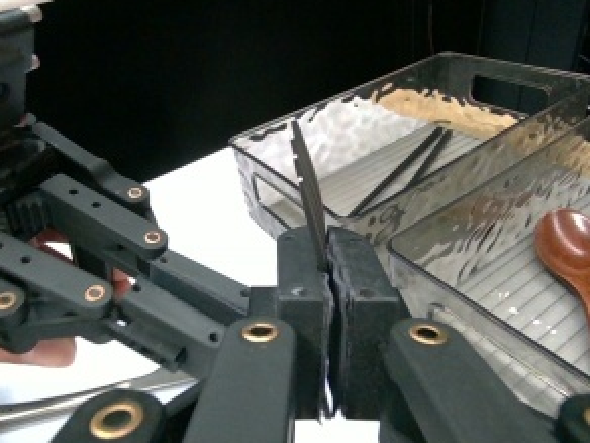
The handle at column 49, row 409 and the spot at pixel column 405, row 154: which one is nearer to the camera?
the handle at column 49, row 409

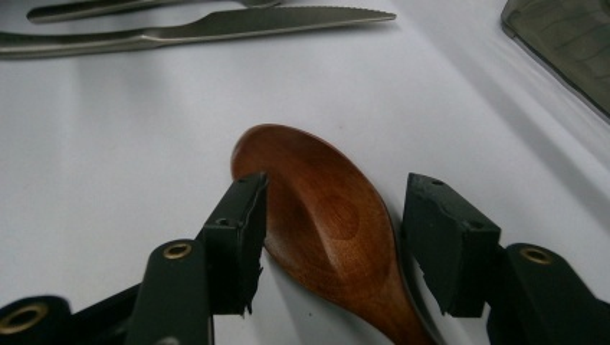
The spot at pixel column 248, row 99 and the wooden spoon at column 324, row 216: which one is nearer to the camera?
the wooden spoon at column 324, row 216

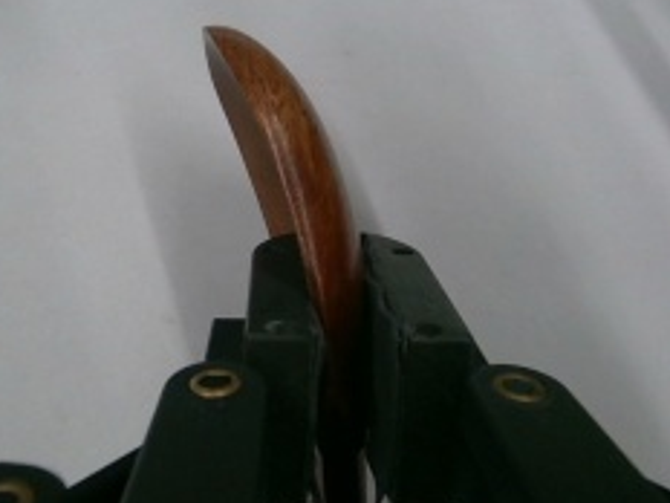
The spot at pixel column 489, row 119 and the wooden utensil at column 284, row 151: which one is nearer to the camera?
the wooden utensil at column 284, row 151

